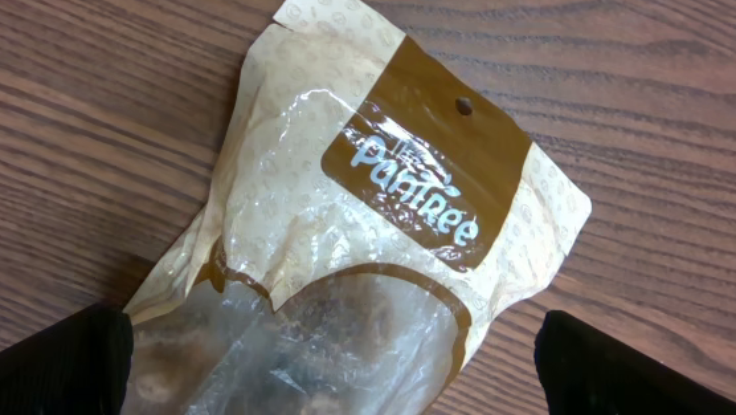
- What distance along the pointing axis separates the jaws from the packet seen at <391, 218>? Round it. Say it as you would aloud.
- Six centimetres
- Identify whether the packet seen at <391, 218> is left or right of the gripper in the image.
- Right
